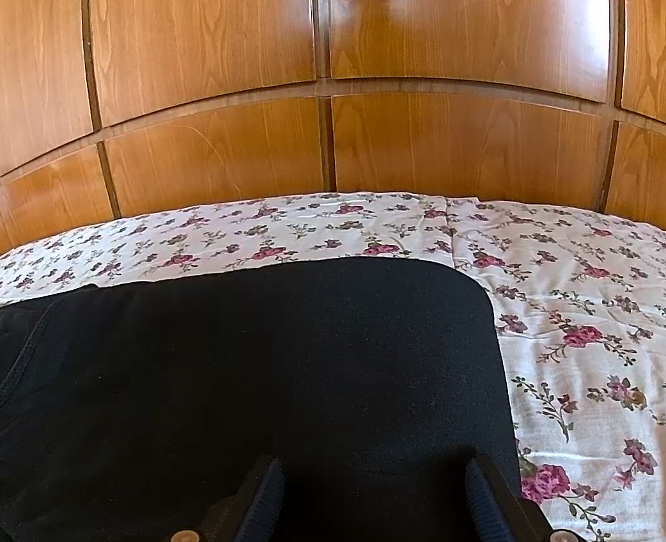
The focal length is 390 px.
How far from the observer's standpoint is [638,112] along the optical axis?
0.400 m

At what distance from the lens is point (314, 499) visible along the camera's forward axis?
0.105 meters

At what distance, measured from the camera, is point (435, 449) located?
115 mm

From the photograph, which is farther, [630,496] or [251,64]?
[251,64]

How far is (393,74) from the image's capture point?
0.471m

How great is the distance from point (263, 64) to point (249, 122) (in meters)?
0.087

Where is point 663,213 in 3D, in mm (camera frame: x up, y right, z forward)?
(124, 500, 449)

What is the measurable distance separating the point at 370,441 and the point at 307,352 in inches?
1.85

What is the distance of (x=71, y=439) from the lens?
0.133m

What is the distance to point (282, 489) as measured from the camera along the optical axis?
10.5 cm

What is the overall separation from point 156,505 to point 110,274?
0.343m

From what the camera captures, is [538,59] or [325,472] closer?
[325,472]

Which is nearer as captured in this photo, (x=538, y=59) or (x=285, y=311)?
(x=285, y=311)

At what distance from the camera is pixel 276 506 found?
0.097m

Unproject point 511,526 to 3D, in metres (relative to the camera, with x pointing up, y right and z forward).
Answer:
(-0.056, 0.040, 0.067)

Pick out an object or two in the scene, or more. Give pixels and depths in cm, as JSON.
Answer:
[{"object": "floral bedspread", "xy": [663, 361], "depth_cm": 18.7}]

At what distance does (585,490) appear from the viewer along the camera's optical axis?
0.407 ft

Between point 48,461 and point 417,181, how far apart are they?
1.682 ft
